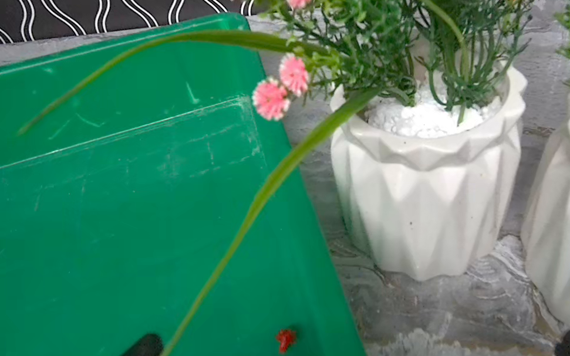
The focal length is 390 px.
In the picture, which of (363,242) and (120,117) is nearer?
(363,242)

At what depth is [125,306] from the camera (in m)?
0.220

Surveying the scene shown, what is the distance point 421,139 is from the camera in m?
0.140

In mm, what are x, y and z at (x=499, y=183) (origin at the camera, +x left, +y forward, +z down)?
(-91, 153, 2)

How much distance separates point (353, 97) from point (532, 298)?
119 millimetres

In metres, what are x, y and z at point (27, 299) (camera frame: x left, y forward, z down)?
(0.124, 0.237, 0.055)

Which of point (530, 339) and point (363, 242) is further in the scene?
point (363, 242)

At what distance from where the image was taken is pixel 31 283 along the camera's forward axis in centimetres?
24.3

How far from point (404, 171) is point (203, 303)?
118mm

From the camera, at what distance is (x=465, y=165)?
142 millimetres

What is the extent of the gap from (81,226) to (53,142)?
0.254ft

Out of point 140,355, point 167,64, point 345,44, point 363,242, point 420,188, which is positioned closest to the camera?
point 140,355

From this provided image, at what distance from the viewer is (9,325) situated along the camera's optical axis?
22.9cm

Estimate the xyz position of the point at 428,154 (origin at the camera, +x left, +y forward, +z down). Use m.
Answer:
(-0.054, 0.139, -0.008)

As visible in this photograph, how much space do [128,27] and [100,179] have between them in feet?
0.899

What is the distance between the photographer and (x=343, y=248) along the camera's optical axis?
20.7 centimetres

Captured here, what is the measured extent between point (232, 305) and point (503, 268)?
5.18 inches

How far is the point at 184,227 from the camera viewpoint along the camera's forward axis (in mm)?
244

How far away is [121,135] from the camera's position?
1.016 ft

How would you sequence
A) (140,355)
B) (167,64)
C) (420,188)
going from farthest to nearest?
(167,64)
(420,188)
(140,355)

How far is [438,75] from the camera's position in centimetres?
14.8

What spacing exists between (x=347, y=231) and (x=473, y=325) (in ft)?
0.245

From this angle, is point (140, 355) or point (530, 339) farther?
point (530, 339)
